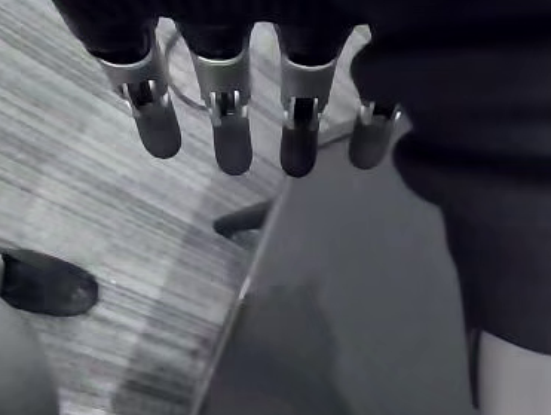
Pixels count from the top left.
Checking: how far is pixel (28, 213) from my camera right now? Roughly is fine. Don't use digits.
five hundred forty-eight millimetres
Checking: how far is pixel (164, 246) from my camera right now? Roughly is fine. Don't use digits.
six hundred fourteen millimetres
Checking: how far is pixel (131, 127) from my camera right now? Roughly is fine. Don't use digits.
six hundred one millimetres
